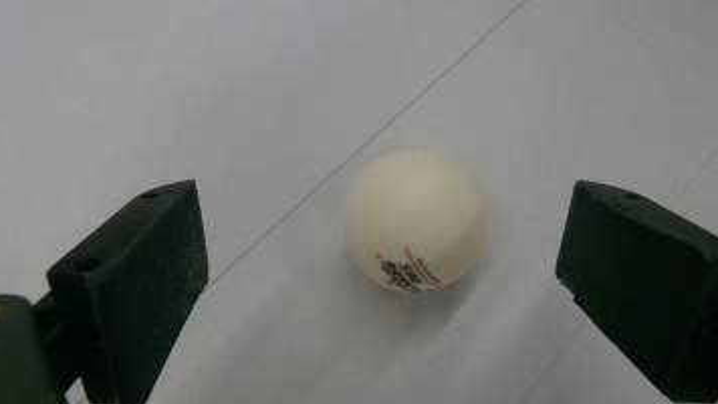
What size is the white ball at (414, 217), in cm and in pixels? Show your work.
Physical size ≈ 3.6 cm
Endpoints: (414, 150), (414, 291)
Size in pixels = 291 − 150 = 141 px
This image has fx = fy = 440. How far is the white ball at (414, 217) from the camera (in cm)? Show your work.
Depth = focal length × physical size ÷ size in pixels = 440 × 3.6 ÷ 141 = 11.2 cm
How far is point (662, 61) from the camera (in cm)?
16.9
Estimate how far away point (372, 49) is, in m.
0.170
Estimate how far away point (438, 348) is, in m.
0.131
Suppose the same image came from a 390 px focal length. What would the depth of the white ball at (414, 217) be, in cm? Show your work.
Depth = focal length × physical size ÷ size in pixels = 390 × 3.6 ÷ 141 = 10.0 cm
